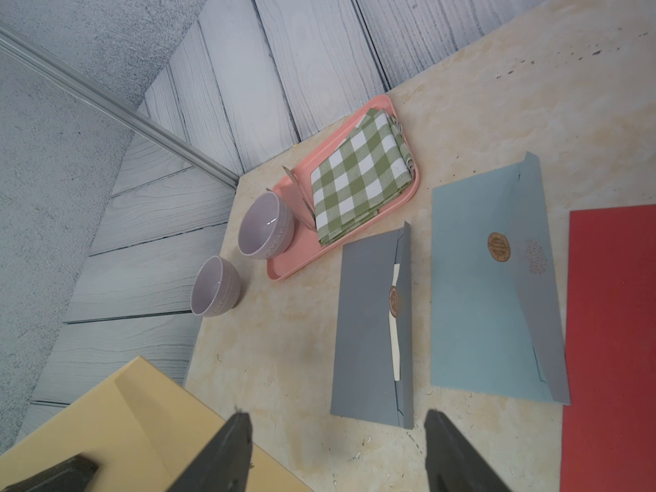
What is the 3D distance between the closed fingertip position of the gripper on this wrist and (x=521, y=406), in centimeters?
21.2

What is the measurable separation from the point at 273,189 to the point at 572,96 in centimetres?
48.6

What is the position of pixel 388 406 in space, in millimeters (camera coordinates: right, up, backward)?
(66, -162, -288)

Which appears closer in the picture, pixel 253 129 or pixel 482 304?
pixel 482 304

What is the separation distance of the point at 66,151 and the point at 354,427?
2.435 ft

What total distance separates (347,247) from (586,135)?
28.4 centimetres

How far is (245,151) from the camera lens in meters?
0.709

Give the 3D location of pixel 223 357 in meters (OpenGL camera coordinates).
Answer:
(-0.198, -0.198, -0.524)

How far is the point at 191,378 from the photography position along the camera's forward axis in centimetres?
57.5

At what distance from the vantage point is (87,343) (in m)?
0.569

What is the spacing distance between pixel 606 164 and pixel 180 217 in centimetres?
77.4

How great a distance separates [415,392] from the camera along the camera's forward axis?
0.908 feet

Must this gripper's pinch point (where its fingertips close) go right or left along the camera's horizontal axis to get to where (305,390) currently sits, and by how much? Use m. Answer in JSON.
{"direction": "left", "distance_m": 0.035}

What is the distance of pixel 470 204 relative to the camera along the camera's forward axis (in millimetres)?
309

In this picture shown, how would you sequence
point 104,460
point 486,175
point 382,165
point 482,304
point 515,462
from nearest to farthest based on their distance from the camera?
point 104,460 → point 515,462 → point 482,304 → point 486,175 → point 382,165

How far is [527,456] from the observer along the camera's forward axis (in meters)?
0.203

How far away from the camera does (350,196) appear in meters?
0.423

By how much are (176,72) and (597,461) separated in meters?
0.798

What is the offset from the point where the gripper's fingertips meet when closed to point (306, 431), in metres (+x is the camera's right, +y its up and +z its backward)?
(-0.032, -0.167, -0.254)

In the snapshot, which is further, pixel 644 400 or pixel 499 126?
pixel 499 126

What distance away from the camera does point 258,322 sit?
490mm

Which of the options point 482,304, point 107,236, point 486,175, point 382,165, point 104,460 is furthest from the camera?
point 107,236

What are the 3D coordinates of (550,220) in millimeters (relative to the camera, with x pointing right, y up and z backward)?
(209, 22, -252)

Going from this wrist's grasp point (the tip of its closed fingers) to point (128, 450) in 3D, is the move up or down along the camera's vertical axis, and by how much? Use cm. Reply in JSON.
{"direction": "down", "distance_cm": 5.8}

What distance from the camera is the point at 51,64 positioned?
554 mm

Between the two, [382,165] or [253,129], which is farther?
[253,129]

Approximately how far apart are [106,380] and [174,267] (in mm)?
579
